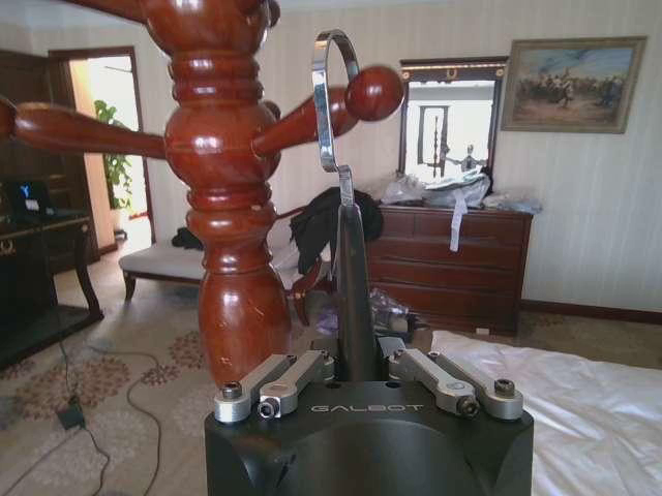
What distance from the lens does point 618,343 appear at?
2832 millimetres

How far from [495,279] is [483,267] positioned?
12.4 cm

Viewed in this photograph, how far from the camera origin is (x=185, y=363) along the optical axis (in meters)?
2.525

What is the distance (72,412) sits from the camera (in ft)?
6.638

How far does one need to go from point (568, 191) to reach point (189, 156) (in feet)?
10.948

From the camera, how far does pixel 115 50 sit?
3662 millimetres

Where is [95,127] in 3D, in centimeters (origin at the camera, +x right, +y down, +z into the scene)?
(-15.9, -8.4, 27.0)

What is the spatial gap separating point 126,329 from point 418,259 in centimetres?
217.5

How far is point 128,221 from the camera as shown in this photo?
5513 millimetres

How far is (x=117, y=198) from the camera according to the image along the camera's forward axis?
17.038ft

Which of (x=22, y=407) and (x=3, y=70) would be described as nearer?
(x=22, y=407)

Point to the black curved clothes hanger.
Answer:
(351, 290)

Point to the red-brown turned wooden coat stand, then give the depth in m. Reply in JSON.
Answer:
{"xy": [222, 207], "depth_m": 0.313}

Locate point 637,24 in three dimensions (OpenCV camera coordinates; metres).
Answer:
(1.999, -1.512, 2.661)

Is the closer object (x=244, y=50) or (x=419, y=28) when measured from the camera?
(x=244, y=50)

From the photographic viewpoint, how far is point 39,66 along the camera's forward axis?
370.4 cm

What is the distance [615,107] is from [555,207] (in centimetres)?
76.4

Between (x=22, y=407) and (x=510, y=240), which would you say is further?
(x=510, y=240)

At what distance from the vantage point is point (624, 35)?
2.693m
